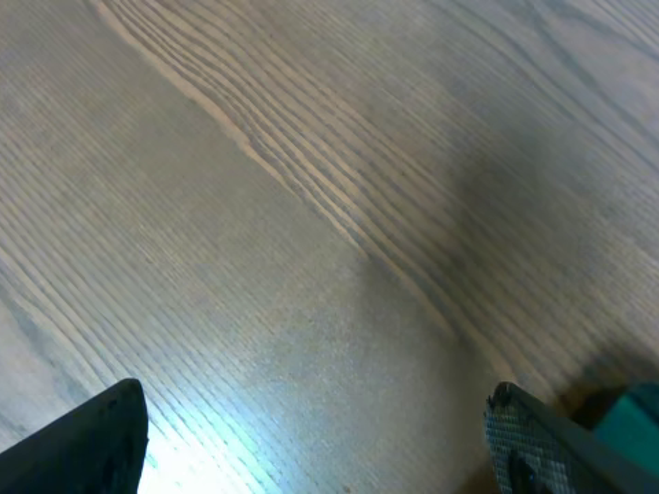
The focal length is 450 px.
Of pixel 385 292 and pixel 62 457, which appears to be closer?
pixel 62 457

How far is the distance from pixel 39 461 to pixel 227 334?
0.240 metres

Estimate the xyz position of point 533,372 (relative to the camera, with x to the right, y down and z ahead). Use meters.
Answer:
(0.136, 0.084, 0.300)

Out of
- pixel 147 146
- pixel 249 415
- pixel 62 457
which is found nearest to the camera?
pixel 62 457

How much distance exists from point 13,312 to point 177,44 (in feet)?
0.760

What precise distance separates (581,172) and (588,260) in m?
0.067

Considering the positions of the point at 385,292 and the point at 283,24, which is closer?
the point at 385,292

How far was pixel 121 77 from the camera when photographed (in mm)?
339

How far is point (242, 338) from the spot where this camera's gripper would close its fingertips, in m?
0.210

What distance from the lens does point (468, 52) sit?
0.358m

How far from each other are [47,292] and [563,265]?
0.360m

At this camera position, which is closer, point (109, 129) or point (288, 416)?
point (288, 416)

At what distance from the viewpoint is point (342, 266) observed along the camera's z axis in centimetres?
31.1

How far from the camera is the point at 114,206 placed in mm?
314

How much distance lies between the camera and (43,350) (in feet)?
0.947

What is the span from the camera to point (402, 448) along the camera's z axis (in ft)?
0.933

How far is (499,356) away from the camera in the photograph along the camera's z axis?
0.301 metres

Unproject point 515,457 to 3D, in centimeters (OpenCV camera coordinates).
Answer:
(3.5, 3.9, 8.4)

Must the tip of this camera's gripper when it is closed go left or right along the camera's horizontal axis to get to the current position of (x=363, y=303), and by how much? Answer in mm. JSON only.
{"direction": "right", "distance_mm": 26}

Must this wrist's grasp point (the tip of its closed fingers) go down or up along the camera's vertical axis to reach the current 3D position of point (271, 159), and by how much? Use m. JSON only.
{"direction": "up", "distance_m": 0.098}

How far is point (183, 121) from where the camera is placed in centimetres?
33.2

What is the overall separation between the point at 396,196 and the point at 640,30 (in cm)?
25.6

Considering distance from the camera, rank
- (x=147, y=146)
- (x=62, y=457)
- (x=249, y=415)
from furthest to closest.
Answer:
(x=147, y=146), (x=249, y=415), (x=62, y=457)

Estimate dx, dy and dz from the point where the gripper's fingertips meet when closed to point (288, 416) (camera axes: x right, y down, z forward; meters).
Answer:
(-0.023, 0.075, 0.191)

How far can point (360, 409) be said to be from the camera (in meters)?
0.289

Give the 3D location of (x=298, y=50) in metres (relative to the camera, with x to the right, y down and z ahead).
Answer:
(-0.025, -0.156, 0.352)

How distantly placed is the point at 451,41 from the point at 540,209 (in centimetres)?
15.2
